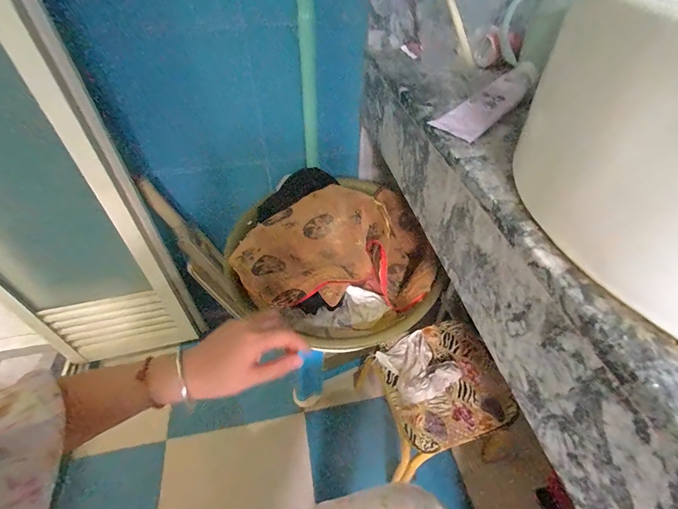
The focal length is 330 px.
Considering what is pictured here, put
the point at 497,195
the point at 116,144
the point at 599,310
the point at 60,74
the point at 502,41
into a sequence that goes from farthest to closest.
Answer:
the point at 116,144
the point at 60,74
the point at 502,41
the point at 497,195
the point at 599,310

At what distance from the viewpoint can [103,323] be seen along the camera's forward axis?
0.784m

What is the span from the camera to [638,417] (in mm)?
191

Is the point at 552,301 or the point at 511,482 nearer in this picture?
the point at 552,301

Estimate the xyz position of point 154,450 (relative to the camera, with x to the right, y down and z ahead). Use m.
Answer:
(-0.425, 0.450, 0.764)

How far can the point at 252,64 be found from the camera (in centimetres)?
62.8

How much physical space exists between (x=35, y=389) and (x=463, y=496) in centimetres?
84.0

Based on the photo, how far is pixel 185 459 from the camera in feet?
2.540

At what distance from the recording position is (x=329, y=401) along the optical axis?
84.3cm

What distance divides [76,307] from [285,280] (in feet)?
1.850

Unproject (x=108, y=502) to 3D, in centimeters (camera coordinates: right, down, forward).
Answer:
(-48.4, 51.9, 69.7)

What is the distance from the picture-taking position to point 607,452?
8.42 inches

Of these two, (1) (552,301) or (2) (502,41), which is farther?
(2) (502,41)

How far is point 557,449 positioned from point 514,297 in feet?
0.391

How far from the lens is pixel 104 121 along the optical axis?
664mm

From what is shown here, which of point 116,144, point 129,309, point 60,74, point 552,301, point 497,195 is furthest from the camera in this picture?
point 129,309

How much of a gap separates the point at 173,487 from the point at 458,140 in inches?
35.56

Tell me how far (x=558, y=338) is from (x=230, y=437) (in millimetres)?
806

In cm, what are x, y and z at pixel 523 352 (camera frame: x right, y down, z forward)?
(15.7, 8.3, 28.1)

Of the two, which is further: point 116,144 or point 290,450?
point 290,450

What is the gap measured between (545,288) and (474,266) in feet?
0.306

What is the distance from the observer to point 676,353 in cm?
19.6

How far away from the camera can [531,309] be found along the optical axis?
0.264 m
